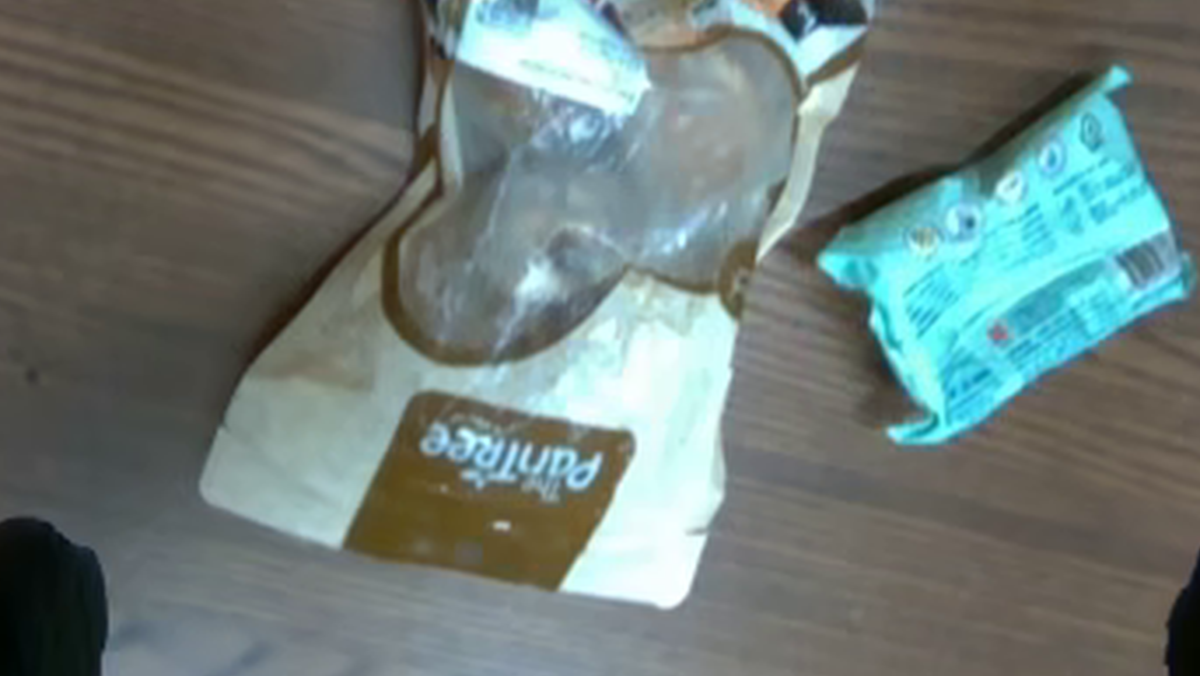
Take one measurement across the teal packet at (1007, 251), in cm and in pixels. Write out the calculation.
True size ≈ 7.0 cm
Opposite edges: (959, 171), (1073, 360)
Size in the image = sqrt((1073 - 959)^2 + (360 - 171)^2) = 221 px
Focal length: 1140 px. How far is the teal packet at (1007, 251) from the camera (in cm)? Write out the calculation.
Distance from the camera = focal length * true size / size in the image = 1140 * 7.0 / 221 = 36.1 cm
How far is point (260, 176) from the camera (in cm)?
33.5
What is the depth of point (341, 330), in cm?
31.8
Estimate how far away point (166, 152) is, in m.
0.330
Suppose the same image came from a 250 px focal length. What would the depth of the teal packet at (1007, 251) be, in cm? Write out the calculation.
Distance from the camera = focal length * true size / size in the image = 250 * 7.0 / 221 = 7.9 cm
